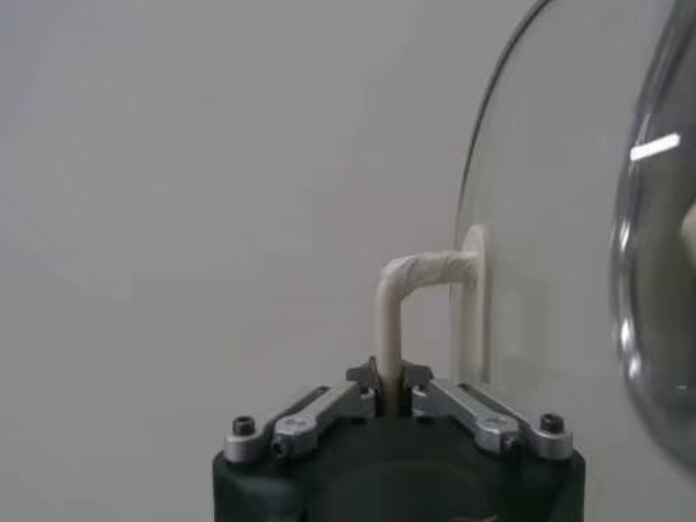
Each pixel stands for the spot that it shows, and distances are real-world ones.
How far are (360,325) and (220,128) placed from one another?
279 mm

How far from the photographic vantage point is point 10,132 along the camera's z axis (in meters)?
0.56

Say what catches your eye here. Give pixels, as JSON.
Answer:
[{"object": "white bar handle", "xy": [390, 319]}]

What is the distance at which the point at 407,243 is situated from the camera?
1.692 feet

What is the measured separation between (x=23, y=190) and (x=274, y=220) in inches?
11.70

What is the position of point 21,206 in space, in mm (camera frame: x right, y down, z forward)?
(-377, -63, 544)

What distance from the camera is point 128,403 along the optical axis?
502 mm

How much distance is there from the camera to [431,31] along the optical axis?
0.56m

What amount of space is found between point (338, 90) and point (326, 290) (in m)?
0.23

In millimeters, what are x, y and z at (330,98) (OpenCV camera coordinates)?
(-20, -190, 547)

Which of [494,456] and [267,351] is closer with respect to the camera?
[494,456]

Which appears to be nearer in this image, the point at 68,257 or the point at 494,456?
the point at 494,456

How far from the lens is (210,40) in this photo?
56.4 centimetres

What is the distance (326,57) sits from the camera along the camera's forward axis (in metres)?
0.56

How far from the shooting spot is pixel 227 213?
1.740 ft

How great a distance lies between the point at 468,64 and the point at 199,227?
0.37 m

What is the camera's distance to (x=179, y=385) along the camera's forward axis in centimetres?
50.2
